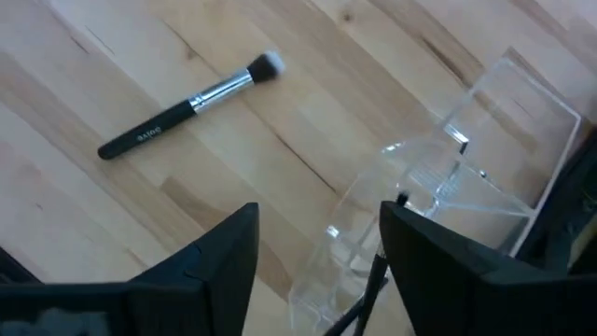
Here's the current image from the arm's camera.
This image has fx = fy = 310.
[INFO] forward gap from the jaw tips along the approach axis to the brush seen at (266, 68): 0.127 metres
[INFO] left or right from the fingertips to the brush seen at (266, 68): left
